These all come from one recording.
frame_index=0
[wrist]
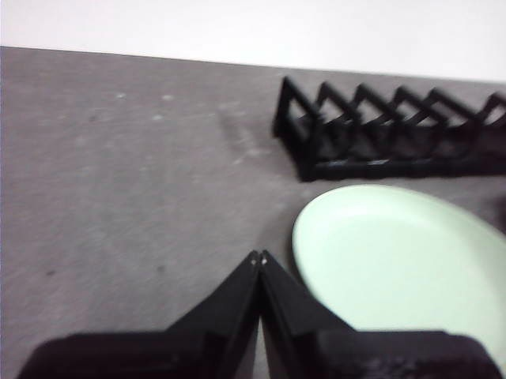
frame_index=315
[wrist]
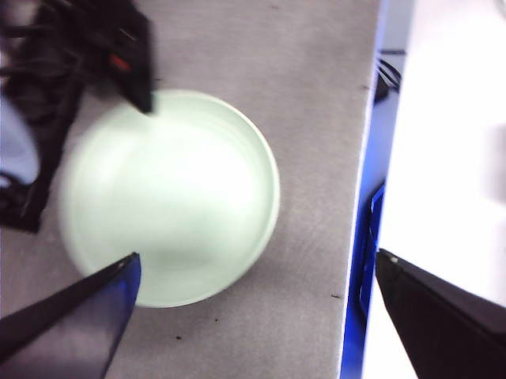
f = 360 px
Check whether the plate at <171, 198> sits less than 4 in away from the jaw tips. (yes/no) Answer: no
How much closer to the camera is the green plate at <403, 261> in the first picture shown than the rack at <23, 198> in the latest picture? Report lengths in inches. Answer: 4.2 in
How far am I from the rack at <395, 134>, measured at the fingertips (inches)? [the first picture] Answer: 16.2 in
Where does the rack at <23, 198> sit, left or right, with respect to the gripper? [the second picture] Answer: left
